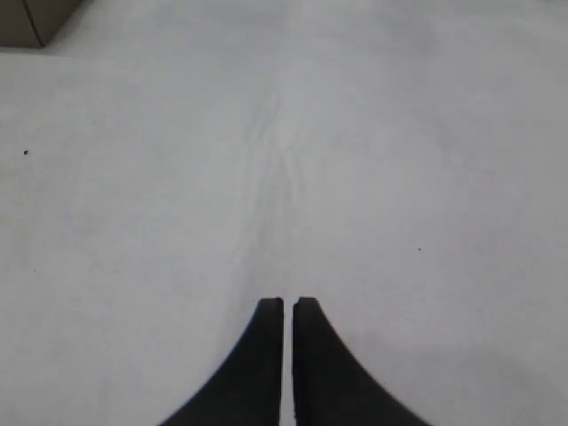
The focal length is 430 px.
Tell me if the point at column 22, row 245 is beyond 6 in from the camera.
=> Yes
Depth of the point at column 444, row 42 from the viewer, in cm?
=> 37.7 cm
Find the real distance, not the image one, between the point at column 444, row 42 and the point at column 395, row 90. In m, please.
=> 0.090 m
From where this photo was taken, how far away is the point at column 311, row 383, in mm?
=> 76 mm
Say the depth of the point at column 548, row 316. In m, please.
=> 0.215 m
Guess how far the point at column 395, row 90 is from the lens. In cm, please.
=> 32.8 cm
